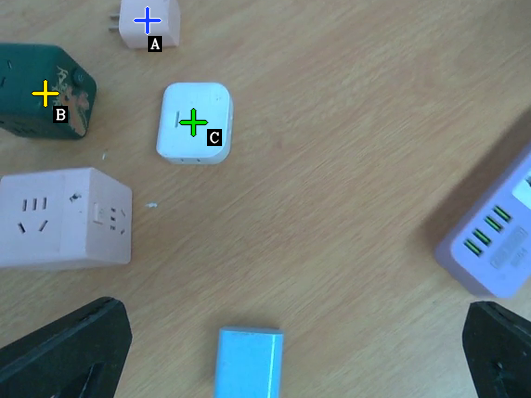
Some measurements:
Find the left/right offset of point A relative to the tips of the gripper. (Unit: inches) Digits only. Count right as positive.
-4.9
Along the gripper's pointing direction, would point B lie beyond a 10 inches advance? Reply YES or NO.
NO
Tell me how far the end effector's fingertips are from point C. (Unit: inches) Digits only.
8.7
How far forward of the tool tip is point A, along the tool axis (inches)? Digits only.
10.0
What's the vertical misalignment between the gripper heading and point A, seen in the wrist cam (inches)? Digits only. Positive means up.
2.7
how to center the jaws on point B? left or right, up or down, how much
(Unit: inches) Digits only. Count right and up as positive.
[-7.0, 0.9]
